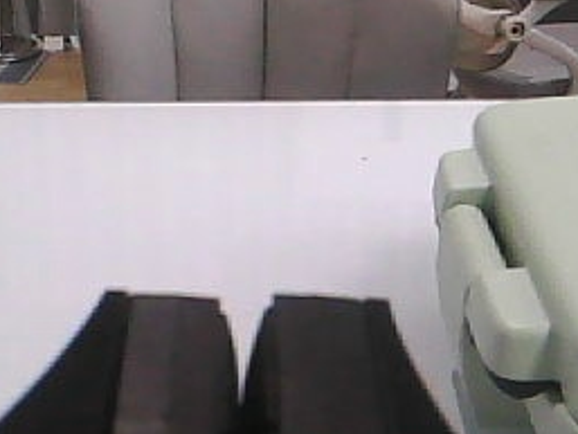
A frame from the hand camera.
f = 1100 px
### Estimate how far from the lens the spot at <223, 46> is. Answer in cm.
around 153.8 cm

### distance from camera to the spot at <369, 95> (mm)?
around 1492 mm

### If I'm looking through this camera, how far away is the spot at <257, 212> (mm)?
around 717 mm

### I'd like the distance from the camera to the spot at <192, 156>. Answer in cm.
around 82.1 cm

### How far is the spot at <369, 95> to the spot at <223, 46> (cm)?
around 22.1 cm

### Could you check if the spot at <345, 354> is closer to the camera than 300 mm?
yes

